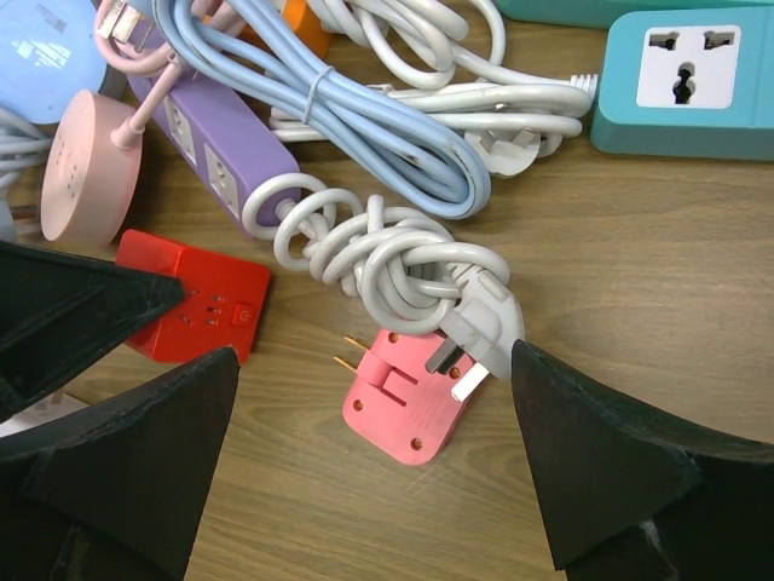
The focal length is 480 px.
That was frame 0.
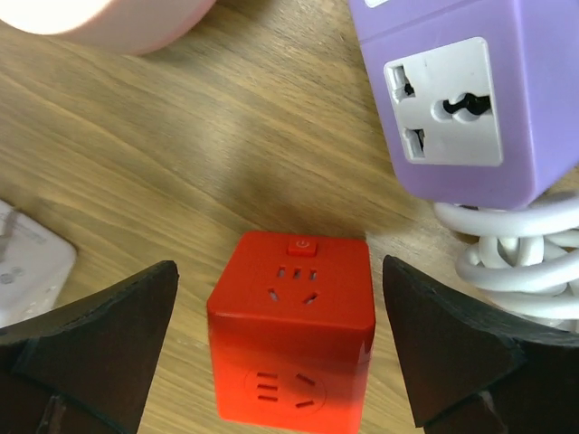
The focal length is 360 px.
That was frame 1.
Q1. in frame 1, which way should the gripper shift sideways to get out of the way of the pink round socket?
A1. right

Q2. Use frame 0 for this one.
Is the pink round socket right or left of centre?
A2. left

